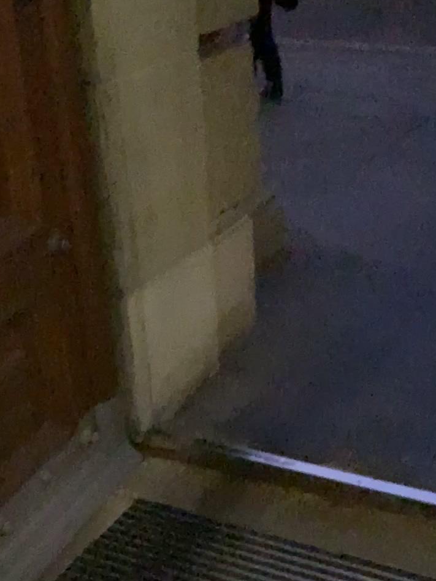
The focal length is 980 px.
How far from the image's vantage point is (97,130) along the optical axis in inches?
92.4

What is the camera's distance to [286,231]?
4387mm

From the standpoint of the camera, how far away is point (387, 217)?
452cm

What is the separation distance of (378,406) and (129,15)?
4.25 feet

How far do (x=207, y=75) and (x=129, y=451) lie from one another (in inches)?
42.0

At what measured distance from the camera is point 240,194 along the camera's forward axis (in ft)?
10.2

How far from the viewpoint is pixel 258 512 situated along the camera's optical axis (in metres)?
2.46

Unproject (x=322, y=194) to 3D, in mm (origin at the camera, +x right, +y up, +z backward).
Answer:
(518, 471, -4864)

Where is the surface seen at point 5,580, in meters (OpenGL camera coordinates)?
(-0.46, -0.63, -2.13)

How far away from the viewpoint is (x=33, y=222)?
84.0 inches

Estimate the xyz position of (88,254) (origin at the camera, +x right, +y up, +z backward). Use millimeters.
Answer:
(-306, 84, -2382)

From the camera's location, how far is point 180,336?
284 centimetres

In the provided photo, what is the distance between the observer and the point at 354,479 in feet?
8.22

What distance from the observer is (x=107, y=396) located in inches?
101
